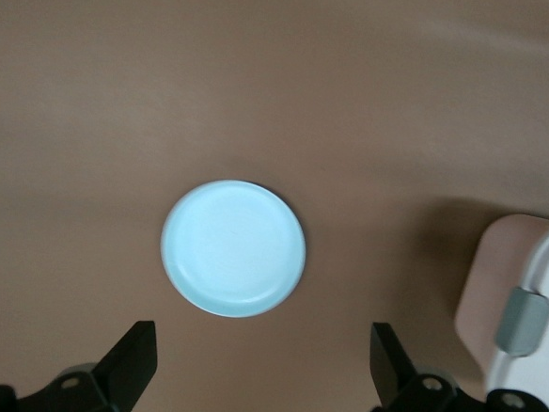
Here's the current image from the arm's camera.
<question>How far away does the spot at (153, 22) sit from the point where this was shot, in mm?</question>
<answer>453 mm</answer>
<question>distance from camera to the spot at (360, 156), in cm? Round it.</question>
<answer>47 cm</answer>
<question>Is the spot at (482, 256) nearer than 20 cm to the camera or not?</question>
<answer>no</answer>
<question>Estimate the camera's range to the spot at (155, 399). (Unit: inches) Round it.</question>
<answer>21 in</answer>
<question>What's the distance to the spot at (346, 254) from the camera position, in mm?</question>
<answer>495 mm</answer>
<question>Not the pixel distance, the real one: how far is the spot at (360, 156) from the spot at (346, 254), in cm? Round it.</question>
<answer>13 cm</answer>
